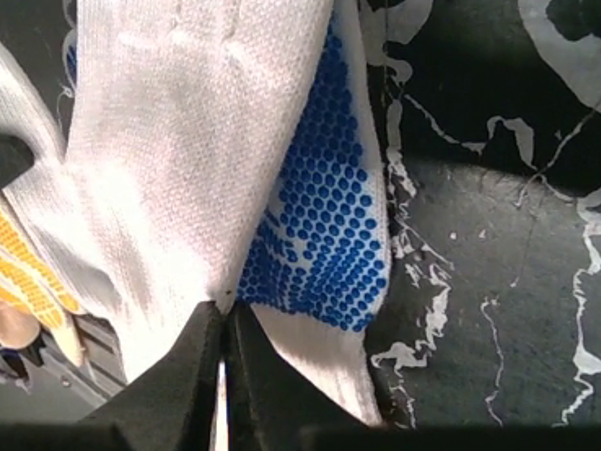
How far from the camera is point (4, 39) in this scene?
27.3 centimetres

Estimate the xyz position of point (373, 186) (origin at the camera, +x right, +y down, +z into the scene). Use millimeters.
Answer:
(19, -10, 169)

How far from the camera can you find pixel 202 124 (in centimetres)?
15.6

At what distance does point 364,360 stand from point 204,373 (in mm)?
123

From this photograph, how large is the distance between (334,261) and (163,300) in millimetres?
51

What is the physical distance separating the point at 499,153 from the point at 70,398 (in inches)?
16.59

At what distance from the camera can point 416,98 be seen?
0.506 ft

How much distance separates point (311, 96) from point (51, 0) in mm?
132

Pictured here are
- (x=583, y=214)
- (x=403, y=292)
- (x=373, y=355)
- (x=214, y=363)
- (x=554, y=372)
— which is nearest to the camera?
(x=214, y=363)

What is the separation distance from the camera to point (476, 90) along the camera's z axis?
143 millimetres

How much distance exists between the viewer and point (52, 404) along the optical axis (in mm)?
521

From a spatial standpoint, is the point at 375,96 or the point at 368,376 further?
the point at 368,376

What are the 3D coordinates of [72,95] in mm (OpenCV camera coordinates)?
(-94, -54, 257)

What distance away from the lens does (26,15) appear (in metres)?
0.251

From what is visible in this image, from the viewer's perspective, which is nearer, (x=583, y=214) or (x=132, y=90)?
(x=583, y=214)

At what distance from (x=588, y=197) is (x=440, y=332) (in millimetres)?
64

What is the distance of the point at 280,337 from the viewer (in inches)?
8.43

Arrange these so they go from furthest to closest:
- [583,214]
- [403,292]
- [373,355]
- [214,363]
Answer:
[373,355]
[403,292]
[583,214]
[214,363]

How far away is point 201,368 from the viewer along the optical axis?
0.097 m

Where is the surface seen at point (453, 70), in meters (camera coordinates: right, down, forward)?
(0.033, -0.034, 0.144)

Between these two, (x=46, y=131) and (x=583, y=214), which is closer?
(x=583, y=214)

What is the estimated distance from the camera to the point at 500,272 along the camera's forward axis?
16.3 centimetres
